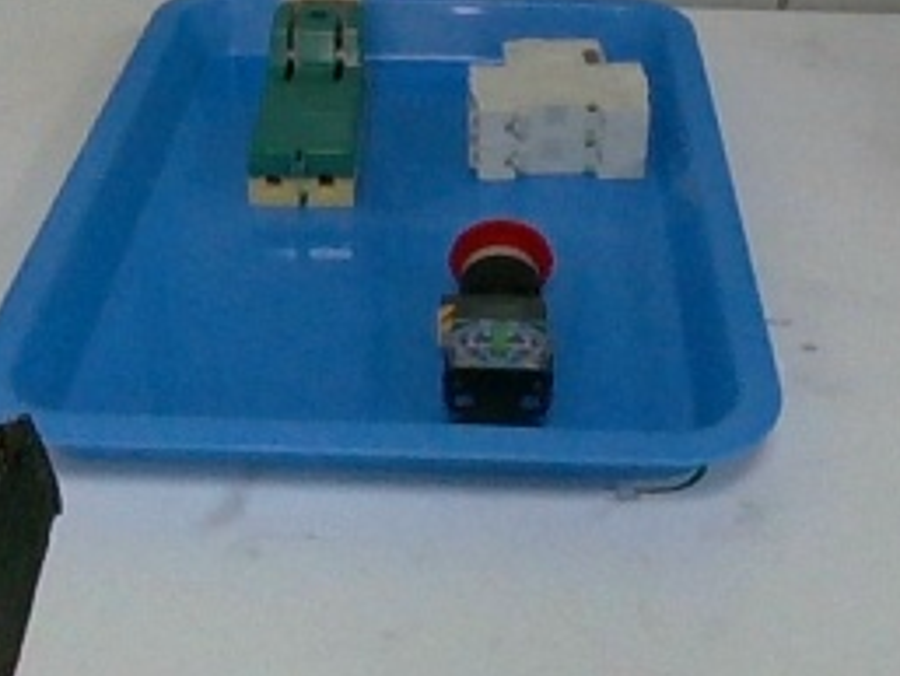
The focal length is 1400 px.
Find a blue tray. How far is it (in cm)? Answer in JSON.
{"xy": [176, 323], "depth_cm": 52.0}
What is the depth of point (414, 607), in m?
0.412
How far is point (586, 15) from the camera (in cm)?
68.2
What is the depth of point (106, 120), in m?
0.586
